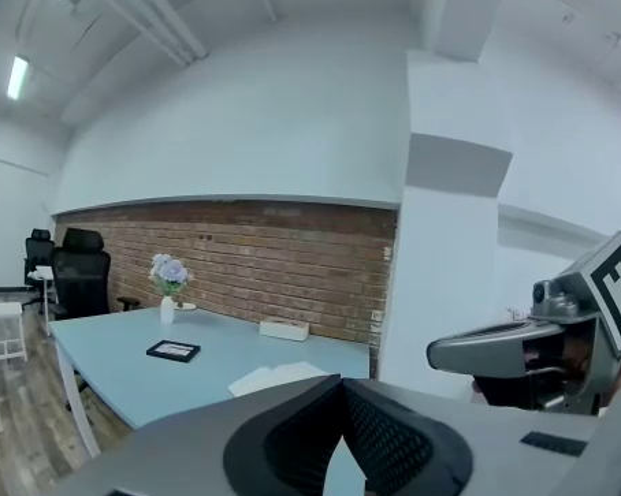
Q1. In this image, which is closer: the white box at (283,328) or the black framed tablet at (173,349)?
A1. The black framed tablet

Q2. How far is the black framed tablet at (173,349) away from the point at (472,291)? Report lengths in centimeters.
A2. 110.2cm

Q3. Tell me how far into the scene the notebook at (278,377) sits, measured from the camera. Report lengths in centimeters.
A3. 52.3cm

Q4. Estimate how far the white pillar at (441,279) lies from the white box at (283,328) in the physical scene. Report lengths in centimeters.
A4. 69.4cm

Q5. What depth would a depth sensor at the camera report for the white pillar at (441,279)? Report lengths in centimeters.
A5. 66.5cm

Q6. depth of the point at (420,366)
Report lengths in centimeters.
A6. 63.5cm

